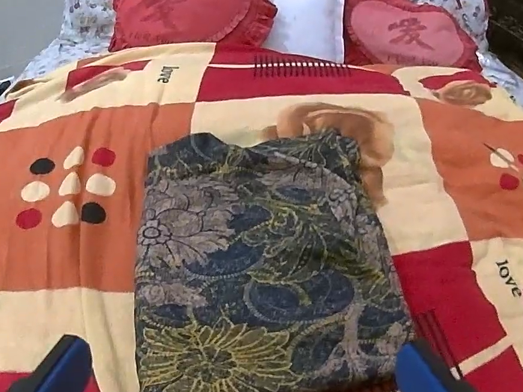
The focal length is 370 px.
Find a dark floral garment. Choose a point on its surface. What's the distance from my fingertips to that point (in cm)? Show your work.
Where the fingertips would meet: pixel (241, 330), depth: about 13.1 cm
Dark floral garment: pixel (263, 274), depth: about 29.8 cm
Forward = object depth - fingertip depth = 29.8 - 13.1 = 16.7 cm
Right of the fingertips: about 1.7 cm
Down from the fingertips: about -0.2 cm
Total distance = sqrt(forward^2 + right^2 + down^2) = sqrt(16.7^2 + 1.7^2 + (-0.2)^2) = 16.8 cm
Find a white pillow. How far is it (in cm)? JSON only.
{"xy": [312, 9], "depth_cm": 78.9}
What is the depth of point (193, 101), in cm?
45.9
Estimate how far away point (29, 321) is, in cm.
29.0
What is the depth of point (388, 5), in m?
0.83
